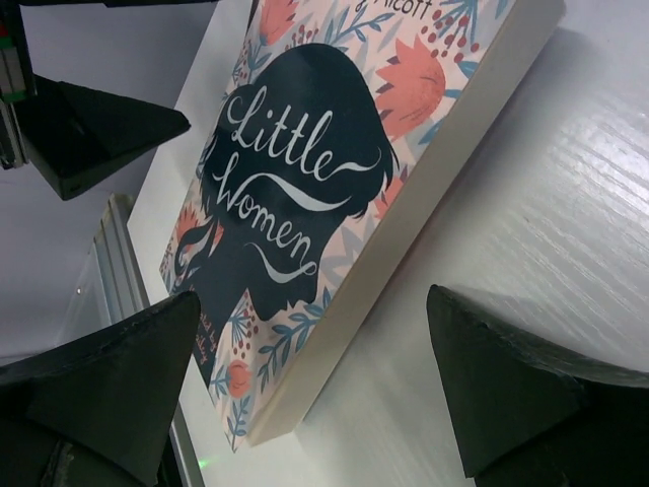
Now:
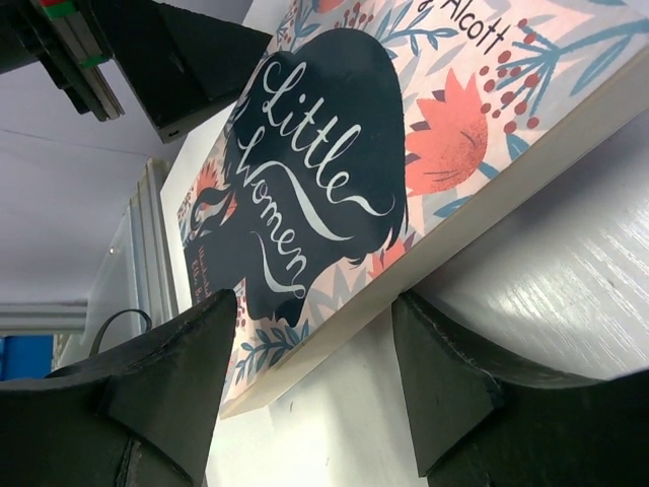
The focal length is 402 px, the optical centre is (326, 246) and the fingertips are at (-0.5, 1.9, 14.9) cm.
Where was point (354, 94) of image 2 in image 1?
[318, 90]
